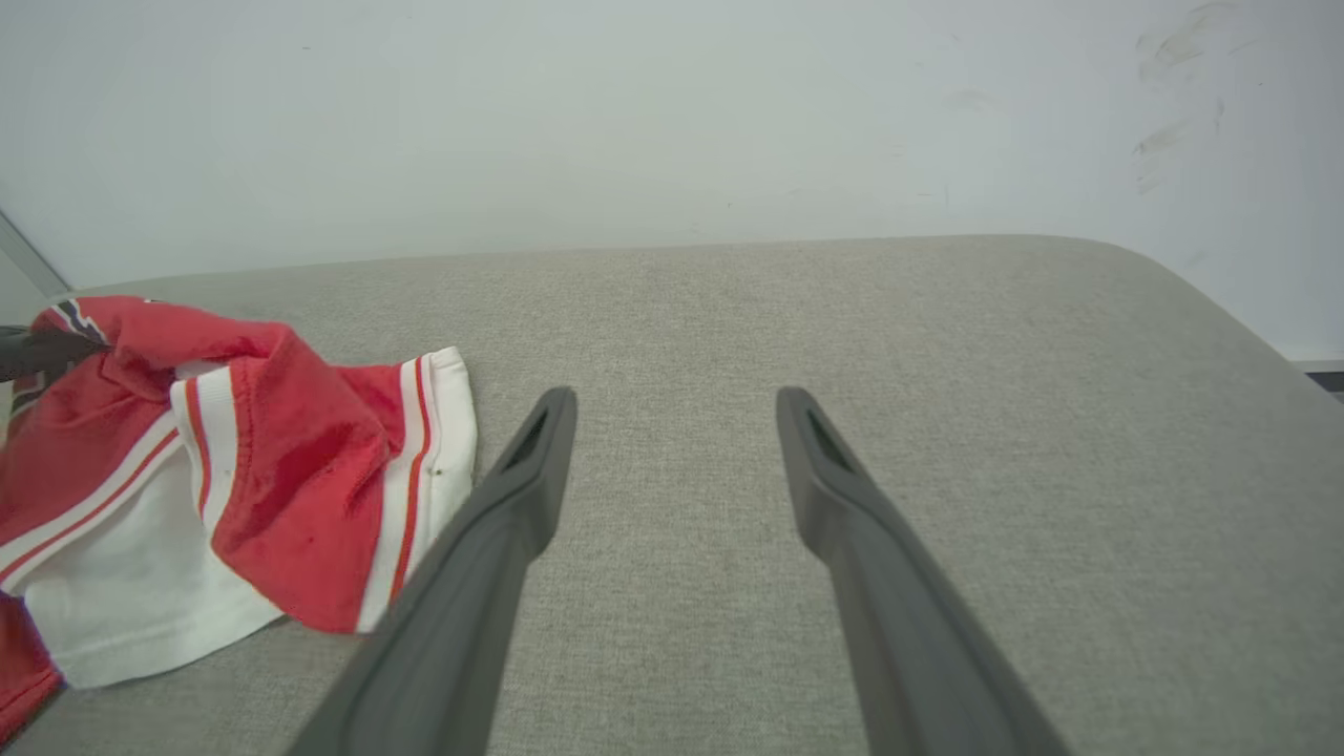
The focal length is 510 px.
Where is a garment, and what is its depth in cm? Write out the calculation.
Pixel: (235, 476)
Edge pixels: (206, 653), (258, 323)
Apparent size = √((258 − 206)² + (653 − 323)²) = 334 px
Physical size ≈ 13.2 cm
Distance from the camera = focal length × physical size ÷ apparent size = 510 × 13.2 ÷ 334 = 20.2 cm
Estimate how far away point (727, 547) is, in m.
0.205
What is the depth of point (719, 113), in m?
0.505
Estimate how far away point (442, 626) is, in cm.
6.1
